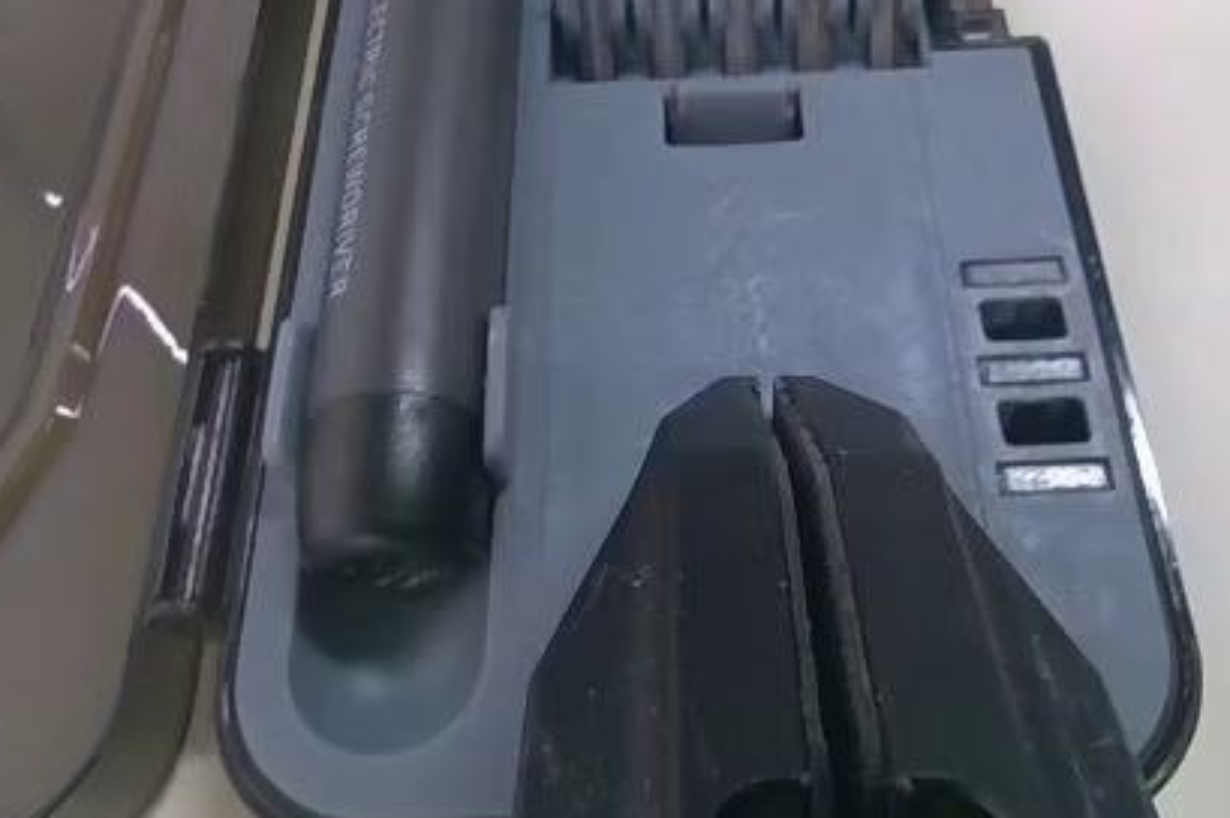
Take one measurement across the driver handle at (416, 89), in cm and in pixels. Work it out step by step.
Real size: about 1.6 cm
Edge pixels: (358, 85), (517, 96)
Size in pixels = sqrt((517 - 358)^2 + (96 - 85)^2) = 159 px
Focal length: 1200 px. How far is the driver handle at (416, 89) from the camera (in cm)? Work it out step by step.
Depth = focal length * real size / size in pixels = 1200 * 1.6 / 159 = 12.1 cm
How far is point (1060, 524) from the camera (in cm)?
10.3
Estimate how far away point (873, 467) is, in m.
0.077
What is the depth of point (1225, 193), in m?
0.131
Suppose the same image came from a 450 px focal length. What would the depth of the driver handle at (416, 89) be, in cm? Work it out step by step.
Depth = focal length * real size / size in pixels = 450 * 1.6 / 159 = 4.5 cm
